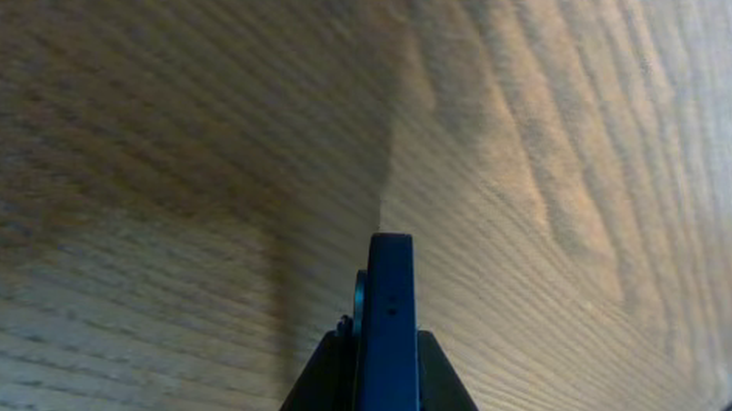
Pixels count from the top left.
Question: Pick the nearer of the spot at column 360, row 214 and the spot at column 89, row 24.
A) the spot at column 89, row 24
B) the spot at column 360, row 214
Answer: A

Question: Which is closer to where the photo was taken from, the spot at column 87, row 231 or the spot at column 723, row 112?
A) the spot at column 87, row 231
B) the spot at column 723, row 112
Answer: A

Question: Which is the more faraway one, the spot at column 562, row 87 or the spot at column 676, row 239?
A) the spot at column 676, row 239
B) the spot at column 562, row 87
Answer: A

Question: Tell me the distance from the camera to the spot at column 511, row 152.
A) 239 millimetres
B) 139 millimetres
C) 408 millimetres
Answer: B

